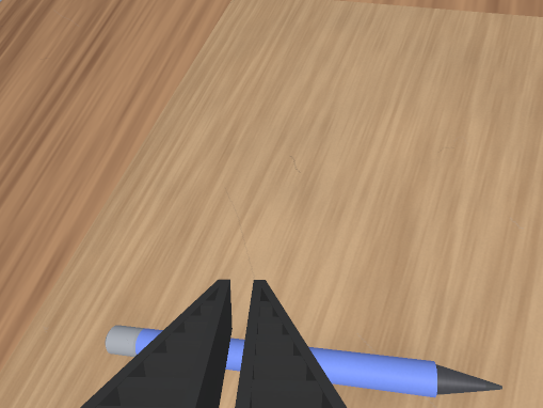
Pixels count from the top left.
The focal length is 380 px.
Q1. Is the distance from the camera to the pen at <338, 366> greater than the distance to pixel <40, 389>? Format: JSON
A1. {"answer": false}

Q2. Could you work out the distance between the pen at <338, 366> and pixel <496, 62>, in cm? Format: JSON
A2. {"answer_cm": 15}

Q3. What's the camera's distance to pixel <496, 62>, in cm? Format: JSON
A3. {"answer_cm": 17}

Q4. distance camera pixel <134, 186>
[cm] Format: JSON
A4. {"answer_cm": 18}

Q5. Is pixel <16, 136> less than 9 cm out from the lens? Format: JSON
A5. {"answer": false}

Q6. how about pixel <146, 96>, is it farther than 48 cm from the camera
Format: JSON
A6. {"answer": false}

